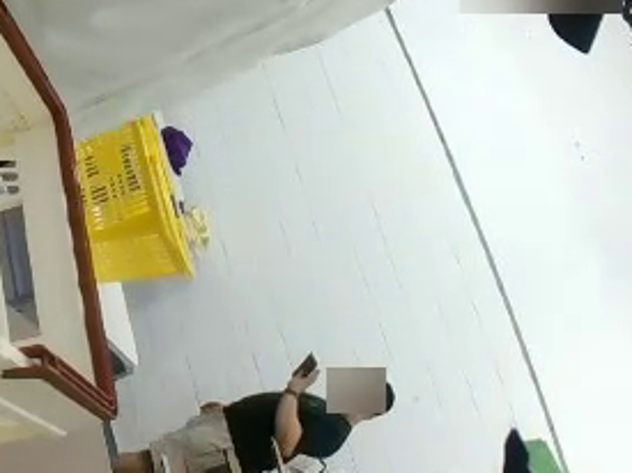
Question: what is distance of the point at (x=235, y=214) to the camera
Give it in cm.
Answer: Looks like 482.8 centimeters.

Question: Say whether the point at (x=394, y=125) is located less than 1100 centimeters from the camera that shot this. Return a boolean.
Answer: True

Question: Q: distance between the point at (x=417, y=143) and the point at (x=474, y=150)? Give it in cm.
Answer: It's about 34.2 centimeters.

